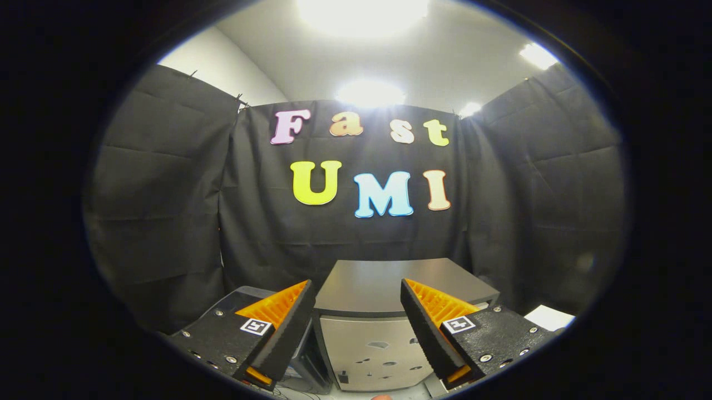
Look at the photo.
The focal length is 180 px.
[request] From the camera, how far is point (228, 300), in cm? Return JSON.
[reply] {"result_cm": 45.9}
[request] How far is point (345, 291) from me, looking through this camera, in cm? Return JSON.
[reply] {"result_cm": 35.0}
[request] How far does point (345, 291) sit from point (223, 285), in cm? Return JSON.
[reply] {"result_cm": 106.7}
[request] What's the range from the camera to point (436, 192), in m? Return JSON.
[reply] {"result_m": 1.144}
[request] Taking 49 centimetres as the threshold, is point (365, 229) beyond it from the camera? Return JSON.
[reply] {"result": true}
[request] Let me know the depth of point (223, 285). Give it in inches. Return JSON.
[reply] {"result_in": 32.8}
